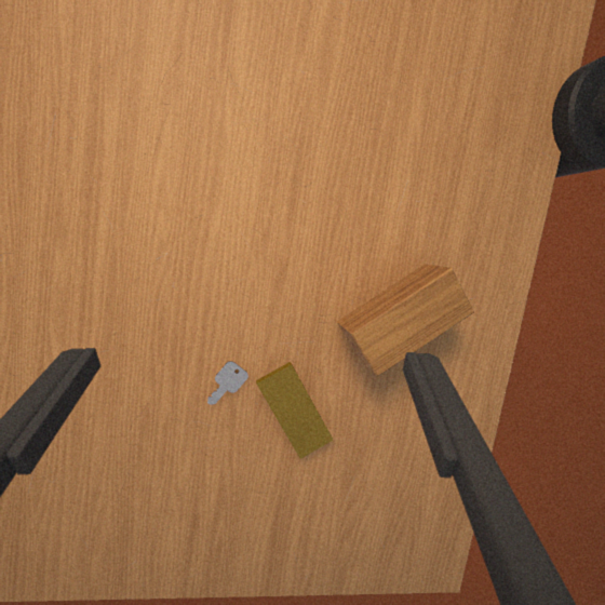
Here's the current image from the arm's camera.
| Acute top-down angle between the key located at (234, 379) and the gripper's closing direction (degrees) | 50 |
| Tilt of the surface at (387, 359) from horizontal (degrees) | 0 |
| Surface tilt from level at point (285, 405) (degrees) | 0 |
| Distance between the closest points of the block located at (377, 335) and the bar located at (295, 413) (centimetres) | 5.2 |
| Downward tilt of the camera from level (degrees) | 77 |
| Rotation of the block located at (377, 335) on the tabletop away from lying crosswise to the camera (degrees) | 32 |
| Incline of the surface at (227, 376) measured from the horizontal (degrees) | 0 |
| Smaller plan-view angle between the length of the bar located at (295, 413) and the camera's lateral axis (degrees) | 63 |
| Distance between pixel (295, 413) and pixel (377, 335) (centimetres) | 10.2 |
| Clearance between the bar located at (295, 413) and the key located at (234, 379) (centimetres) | 0.8 |
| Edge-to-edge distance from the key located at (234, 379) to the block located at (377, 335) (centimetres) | 8.7 |
